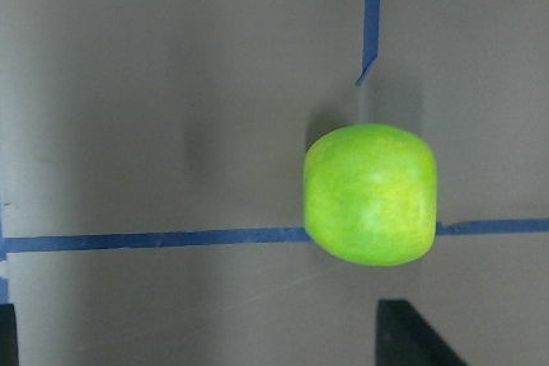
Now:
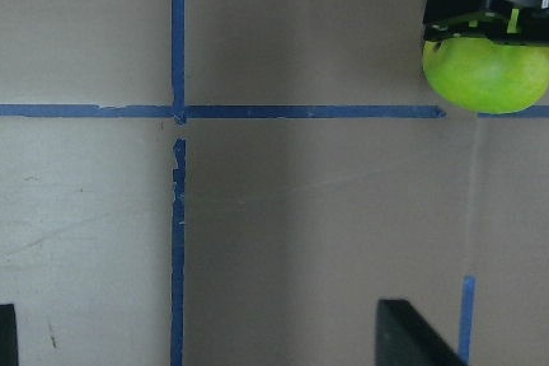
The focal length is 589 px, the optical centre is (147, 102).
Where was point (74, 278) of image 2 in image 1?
out of view
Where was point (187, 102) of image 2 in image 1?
[6, 234]
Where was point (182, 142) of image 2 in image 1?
[3, 282]
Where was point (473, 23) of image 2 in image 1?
moved
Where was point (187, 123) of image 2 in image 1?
[8, 259]
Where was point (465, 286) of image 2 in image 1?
out of view
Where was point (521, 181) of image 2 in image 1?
hidden
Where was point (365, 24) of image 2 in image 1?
[217, 135]
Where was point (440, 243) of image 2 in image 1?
out of view
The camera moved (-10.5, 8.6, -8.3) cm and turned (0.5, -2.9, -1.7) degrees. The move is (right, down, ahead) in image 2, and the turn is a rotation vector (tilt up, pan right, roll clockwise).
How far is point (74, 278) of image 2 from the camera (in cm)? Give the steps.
Match in image 1: out of view, so can't triangulate
Estimated depth: about 48.5 cm
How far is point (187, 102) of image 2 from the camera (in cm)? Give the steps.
Match in image 1: (6, 234)
Lens distortion: small
Corrected for the turn = (6, 234) rotated by (-0.5, 2.9, 1.7) degrees = (33, 234)
Disparity in x = 33 - 187 = -154 px
Pixels from centre = 33 - 147 = -114 px
Depth = (focal length * move right - pixels from centre * move ahead) / disparity = (589 * (-10.5) - (-114) * (-8.3)) / (-154) = (-6184.5 - 946.2) / (-154) = -7130.7 / (-154) = 46.3 cm
